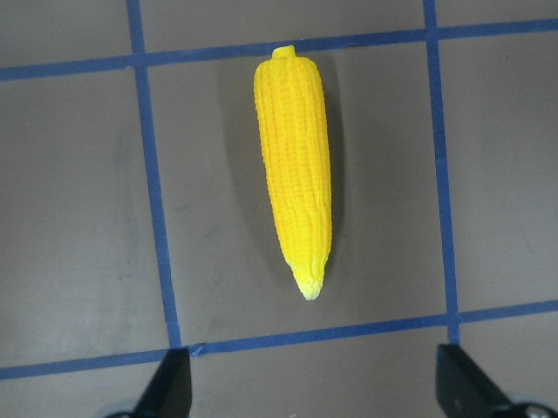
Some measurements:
Operator: What's the approach distance from the fingertips to the corn, in inches?
Robot: ~5.5 inches
Operator: What vertical jog, in the tool frame, puts the fingertips in line with the corn, in inches?
Robot: up 3.0 inches
